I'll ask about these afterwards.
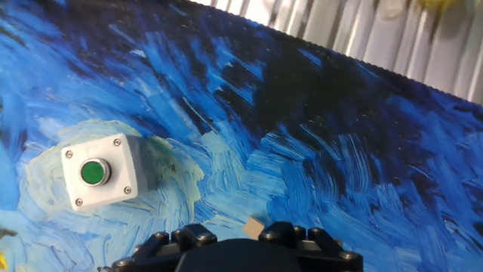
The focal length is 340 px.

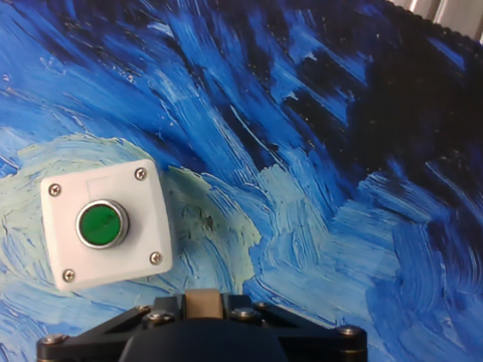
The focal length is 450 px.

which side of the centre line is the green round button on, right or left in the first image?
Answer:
Left.
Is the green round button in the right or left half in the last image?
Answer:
Left.
